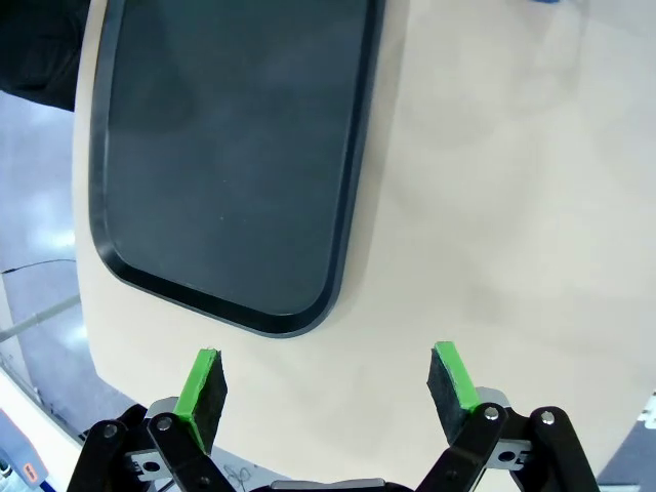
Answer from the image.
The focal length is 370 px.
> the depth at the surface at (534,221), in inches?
8.2 inches.
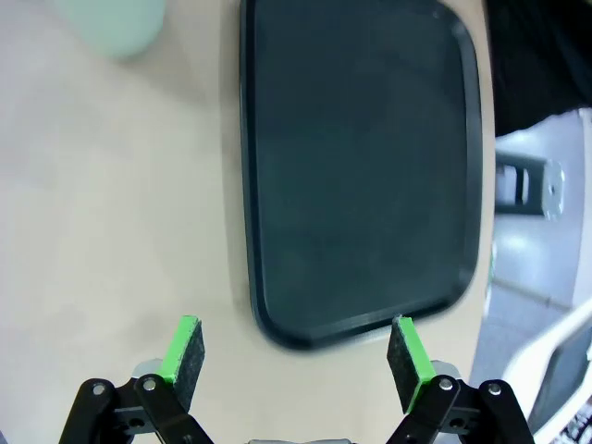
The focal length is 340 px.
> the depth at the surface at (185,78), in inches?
8.9 inches.
